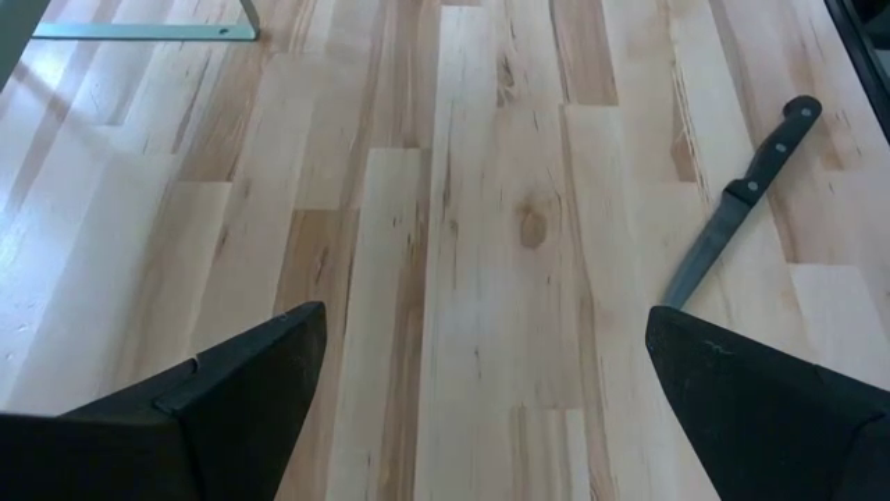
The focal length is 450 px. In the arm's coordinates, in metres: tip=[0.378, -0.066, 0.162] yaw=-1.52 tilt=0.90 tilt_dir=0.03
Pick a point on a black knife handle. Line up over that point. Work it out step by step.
Black knife handle: pixel (801, 112)
Spot straight below the gripper: (463, 438)
Offset right in the image ≈ 0.239 m
Offset up in the image ≈ 0.204 m
Image right, in the arm's axes = (cos(yaw), sin(yaw)) = (cos(-1.52), sin(-1.52)) = (0.051, -0.999)
Image up, in the arm's axes = (-sin(yaw), cos(yaw)) = (0.999, 0.051)
Move = offset right · image right + offset up · image up = 0.239 · (0.051, -0.999) + 0.204 · (0.999, 0.051) = (0.216, -0.228) m
New position = tip + move = (0.378, -0.066) + (0.216, -0.228) = (0.594, -0.294) m
Distance to move = √(0.216² + (-0.228)²) = 0.314 m
Lined up before the move (within 0.02 m)? 0.314 ≥ 0.02, so no
